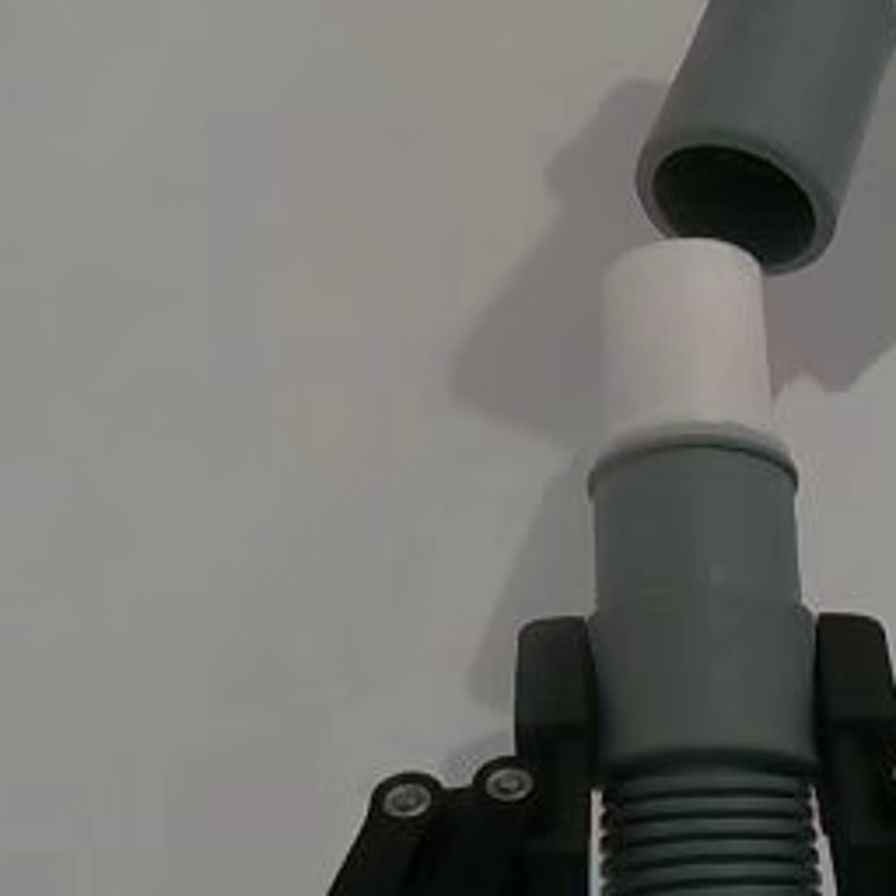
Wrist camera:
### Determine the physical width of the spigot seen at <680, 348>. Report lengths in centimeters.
Roughly 1.9 centimeters.

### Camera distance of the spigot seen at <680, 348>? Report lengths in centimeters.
Roughly 16.0 centimeters.

